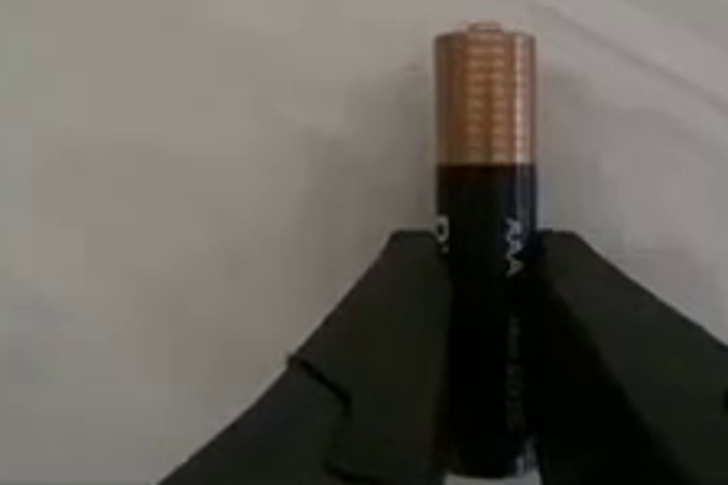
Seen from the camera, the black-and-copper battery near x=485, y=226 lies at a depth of 0.097 m.
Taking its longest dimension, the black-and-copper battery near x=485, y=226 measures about 0.042 m.
